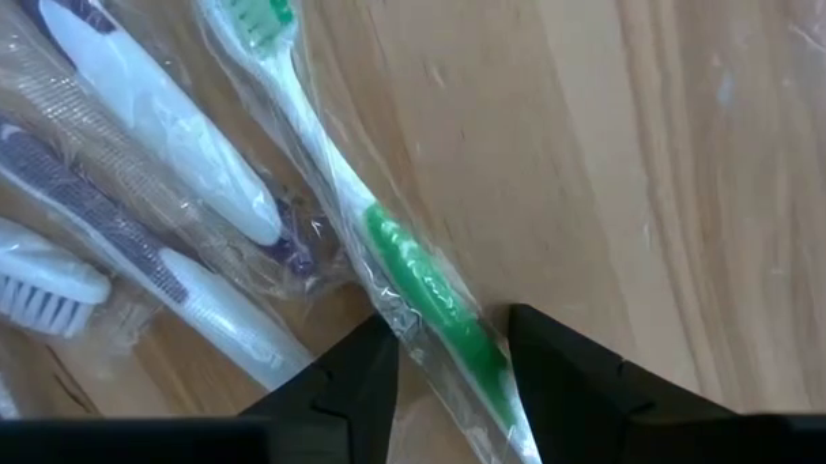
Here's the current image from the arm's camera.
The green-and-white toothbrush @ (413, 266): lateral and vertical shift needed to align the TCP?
left by 1.2 cm; up by 1.8 cm
